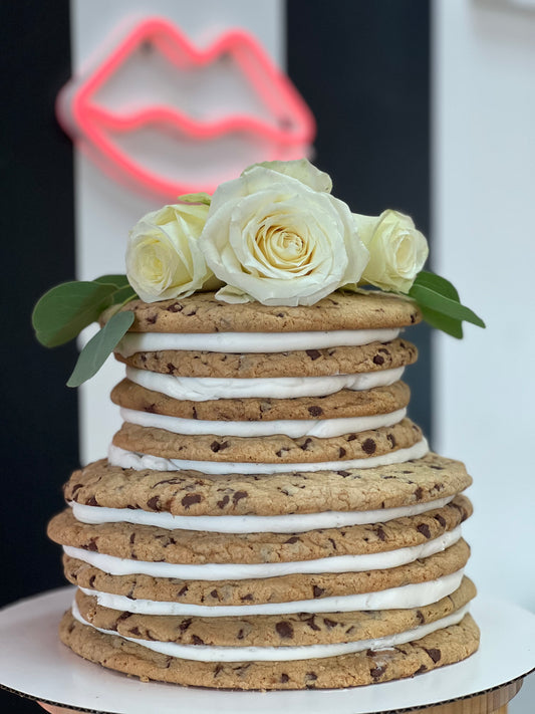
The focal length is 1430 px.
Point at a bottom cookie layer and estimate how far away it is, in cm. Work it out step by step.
Pixel: (276, 671)
Opposite edges: (62, 641), (472, 653)
Size in the image = sqrt((472 - 62)^2 + (653 - 641)^2) = 410 px
Physical size: about 22.6 cm
Depth = focal length * physical size / size in the image = 1430 * 22.6 / 410 = 78.8 cm
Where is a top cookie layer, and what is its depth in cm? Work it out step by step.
Pixel: (273, 316)
Opposite edges: (135, 319), (418, 313)
Size in the image = sqrt((418 - 135)^2 + (319 - 313)^2) = 283 px
Physical size: about 16.1 cm
Depth = focal length * physical size / size in the image = 1430 * 16.1 / 283 = 81.4 cm
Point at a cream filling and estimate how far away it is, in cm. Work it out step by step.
Pixel: (265, 568)
Opposite edges: (66, 553), (458, 538)
Size in the image = sqrt((458 - 66)^2 + (553 - 538)^2) = 392 px
Physical size: about 21.7 cm
Depth = focal length * physical size / size in the image = 1430 * 21.7 / 392 = 79.2 cm
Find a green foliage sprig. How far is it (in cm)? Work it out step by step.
Pixel: (79, 315)
Opposite edges: (54, 346), (123, 275)
Size in the image = sqrt((123 - 54)^2 + (346 - 275)^2) = 99 px
Physical size: about 6.0 cm
Depth = focal length * physical size / size in the image = 1430 * 6.0 / 99 = 86.7 cm
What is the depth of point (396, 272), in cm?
85.0
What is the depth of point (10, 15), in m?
1.290
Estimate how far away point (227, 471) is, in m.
0.807
